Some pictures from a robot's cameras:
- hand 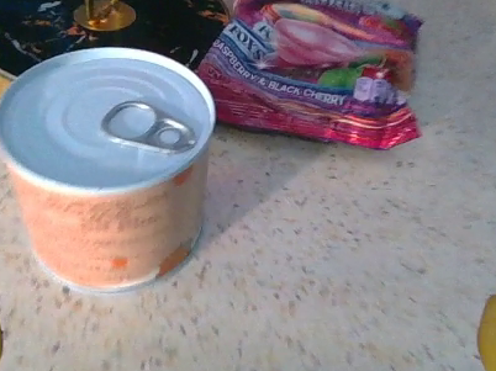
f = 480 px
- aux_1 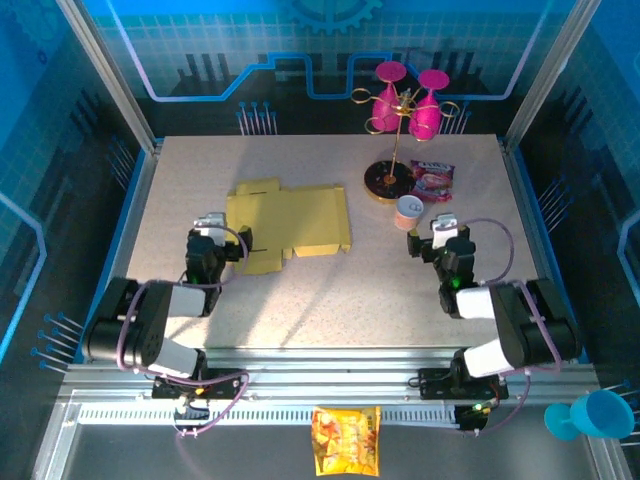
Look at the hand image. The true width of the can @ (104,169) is 6.9 centimetres.
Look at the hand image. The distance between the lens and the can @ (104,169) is 15.0 centimetres.
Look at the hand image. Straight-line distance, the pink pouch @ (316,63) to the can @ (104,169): 14.6 centimetres.
